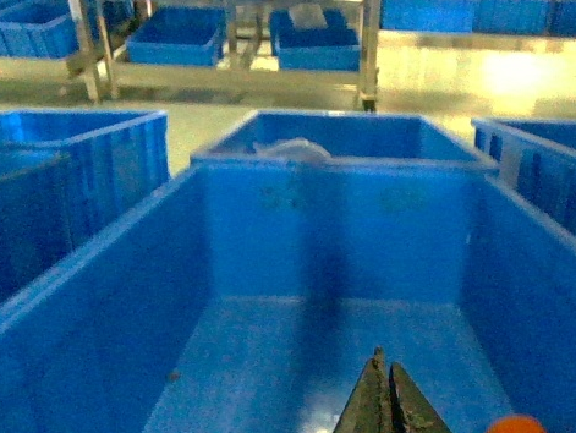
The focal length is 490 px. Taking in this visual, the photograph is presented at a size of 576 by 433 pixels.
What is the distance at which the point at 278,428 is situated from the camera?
14.94 inches

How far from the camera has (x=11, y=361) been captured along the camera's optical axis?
217mm

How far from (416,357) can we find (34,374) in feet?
1.131

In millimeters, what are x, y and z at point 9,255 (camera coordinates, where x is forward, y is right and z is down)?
(481, -262, 38)

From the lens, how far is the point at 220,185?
535 mm

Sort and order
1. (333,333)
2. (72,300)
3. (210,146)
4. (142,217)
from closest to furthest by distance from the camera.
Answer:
(72,300)
(142,217)
(333,333)
(210,146)

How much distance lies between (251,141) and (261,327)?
0.408 metres

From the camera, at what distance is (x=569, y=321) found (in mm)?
297

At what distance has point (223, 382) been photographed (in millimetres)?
432

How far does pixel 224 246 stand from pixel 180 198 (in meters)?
0.107

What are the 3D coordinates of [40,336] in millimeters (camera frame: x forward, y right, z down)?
(239, -118, 58)

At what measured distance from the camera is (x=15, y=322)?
22.1 cm

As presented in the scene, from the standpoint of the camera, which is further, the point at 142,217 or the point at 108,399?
the point at 142,217

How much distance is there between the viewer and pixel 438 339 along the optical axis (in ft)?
1.615

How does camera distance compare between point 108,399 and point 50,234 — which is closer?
point 108,399

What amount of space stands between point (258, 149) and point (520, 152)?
406 mm

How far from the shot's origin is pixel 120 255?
328 mm

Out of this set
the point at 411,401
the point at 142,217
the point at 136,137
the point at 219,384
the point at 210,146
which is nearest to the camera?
the point at 411,401

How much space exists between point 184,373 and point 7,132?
0.785m

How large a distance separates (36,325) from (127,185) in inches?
24.31

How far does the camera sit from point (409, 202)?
0.529 meters

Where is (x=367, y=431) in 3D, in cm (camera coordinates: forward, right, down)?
(7.3, 1.2, 3.3)

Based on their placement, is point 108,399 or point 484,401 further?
point 484,401
